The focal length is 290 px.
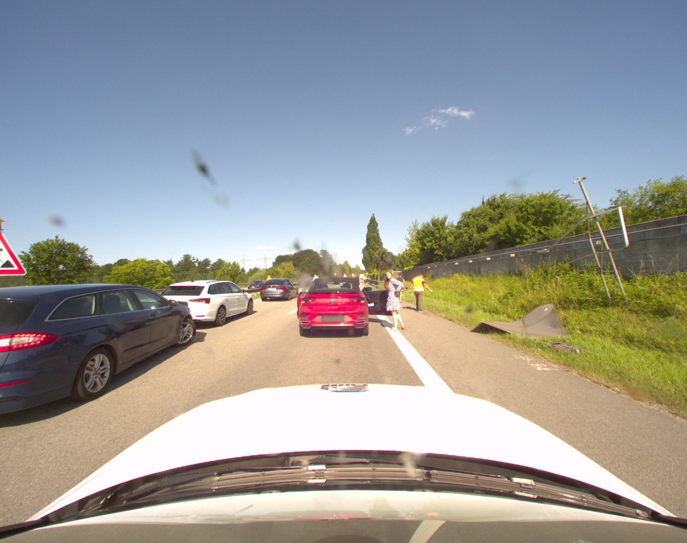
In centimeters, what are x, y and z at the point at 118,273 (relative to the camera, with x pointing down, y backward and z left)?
(27, -3973, 3116)

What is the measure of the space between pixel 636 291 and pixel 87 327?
11.3m

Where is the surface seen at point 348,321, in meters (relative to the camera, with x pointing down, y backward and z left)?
(1.19, -6.86, -0.12)

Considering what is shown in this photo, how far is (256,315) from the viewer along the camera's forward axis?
11.7 metres

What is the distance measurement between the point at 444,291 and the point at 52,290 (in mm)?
19762

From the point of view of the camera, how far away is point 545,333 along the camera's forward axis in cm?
664

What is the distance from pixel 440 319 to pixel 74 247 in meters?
38.9

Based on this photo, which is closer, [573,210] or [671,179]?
[671,179]

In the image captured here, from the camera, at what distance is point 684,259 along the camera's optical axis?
744 cm

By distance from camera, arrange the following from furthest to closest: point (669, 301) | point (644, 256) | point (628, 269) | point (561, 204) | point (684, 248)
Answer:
point (561, 204)
point (628, 269)
point (644, 256)
point (684, 248)
point (669, 301)

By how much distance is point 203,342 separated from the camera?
267 inches

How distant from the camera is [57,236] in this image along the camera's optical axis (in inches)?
1195

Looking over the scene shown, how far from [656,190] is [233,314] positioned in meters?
13.8

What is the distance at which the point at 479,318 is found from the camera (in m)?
8.86

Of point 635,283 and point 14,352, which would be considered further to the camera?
point 635,283

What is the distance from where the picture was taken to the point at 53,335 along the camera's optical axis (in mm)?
3154

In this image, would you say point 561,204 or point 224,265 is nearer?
point 561,204

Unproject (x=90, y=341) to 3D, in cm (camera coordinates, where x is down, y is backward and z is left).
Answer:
(86, -358, 319)

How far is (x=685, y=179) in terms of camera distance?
8.35 metres

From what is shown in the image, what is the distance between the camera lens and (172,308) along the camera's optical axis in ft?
19.3

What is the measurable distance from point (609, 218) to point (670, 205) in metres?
3.41

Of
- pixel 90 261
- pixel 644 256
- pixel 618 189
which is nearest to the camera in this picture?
pixel 644 256

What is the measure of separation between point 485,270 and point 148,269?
4257cm
